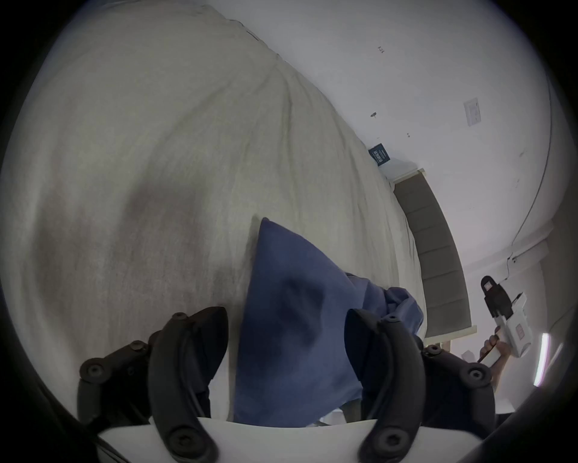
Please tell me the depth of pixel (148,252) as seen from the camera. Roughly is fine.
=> 3 inches
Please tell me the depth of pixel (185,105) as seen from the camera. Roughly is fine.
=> 4 inches
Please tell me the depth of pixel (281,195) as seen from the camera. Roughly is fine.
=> 7 inches
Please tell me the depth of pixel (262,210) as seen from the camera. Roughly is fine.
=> 6 inches
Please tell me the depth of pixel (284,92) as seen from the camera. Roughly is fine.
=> 11 inches
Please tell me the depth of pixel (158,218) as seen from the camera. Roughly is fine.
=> 3 inches
